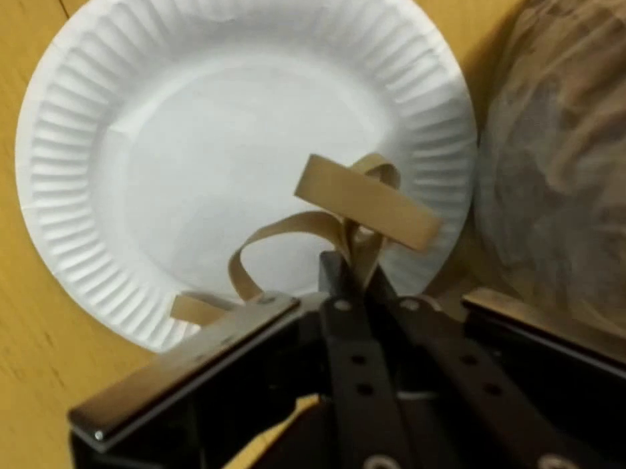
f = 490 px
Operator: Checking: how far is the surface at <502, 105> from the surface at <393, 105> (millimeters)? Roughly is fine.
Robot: 49 mm
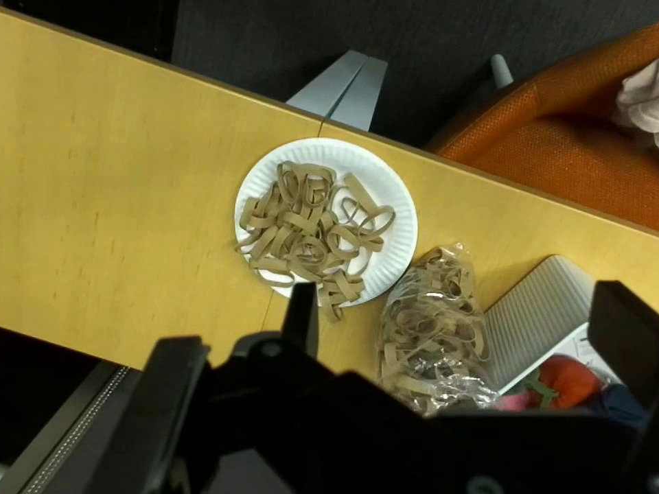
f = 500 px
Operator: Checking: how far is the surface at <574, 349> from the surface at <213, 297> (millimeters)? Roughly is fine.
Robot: 494 mm
